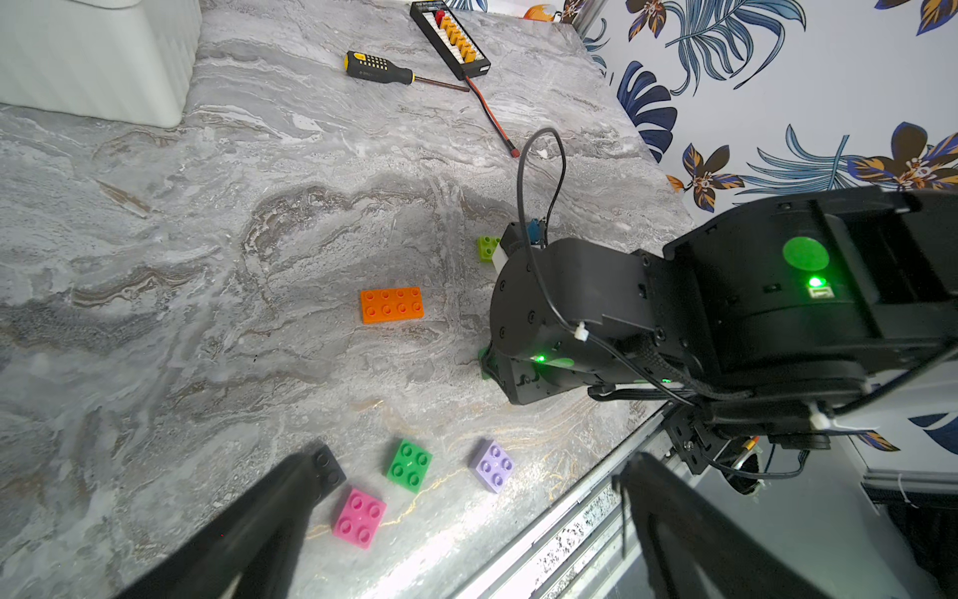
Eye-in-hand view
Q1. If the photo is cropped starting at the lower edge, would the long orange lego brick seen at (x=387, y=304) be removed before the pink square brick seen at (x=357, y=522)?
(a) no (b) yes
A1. a

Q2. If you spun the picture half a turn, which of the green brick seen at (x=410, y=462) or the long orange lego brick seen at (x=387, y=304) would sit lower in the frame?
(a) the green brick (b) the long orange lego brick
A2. b

